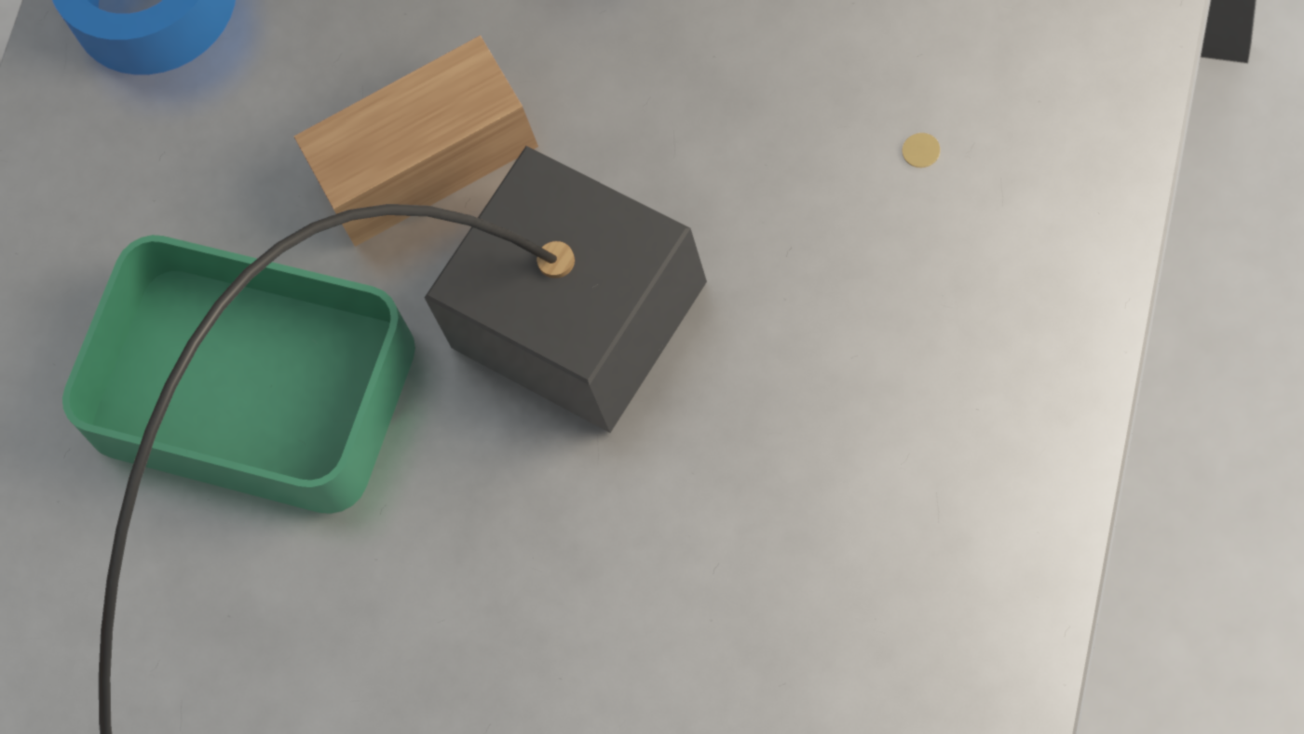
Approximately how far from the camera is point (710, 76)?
70.58 inches

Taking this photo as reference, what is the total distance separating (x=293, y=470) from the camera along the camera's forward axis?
172.7 cm

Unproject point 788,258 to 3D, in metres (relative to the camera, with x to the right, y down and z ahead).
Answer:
(0.084, -0.067, 1.737)

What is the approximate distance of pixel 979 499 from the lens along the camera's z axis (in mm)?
1660

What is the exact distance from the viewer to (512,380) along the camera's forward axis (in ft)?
5.671

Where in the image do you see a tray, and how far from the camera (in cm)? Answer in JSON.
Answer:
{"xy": [251, 381], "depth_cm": 175.4}

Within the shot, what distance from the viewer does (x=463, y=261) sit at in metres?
1.676

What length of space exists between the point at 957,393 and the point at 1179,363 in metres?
0.811

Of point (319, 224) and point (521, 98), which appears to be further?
point (521, 98)

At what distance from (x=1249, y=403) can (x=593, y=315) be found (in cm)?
95.4

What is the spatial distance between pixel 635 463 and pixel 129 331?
0.340 m

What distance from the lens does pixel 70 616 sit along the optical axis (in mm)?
1715

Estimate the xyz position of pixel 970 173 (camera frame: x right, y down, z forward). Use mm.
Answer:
(197, -120, 1741)

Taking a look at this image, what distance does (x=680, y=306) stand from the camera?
171.4 cm

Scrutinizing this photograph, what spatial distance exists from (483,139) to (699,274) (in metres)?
0.162

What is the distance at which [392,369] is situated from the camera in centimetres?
171.5

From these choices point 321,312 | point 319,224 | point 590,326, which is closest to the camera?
point 319,224

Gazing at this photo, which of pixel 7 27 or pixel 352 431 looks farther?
pixel 7 27
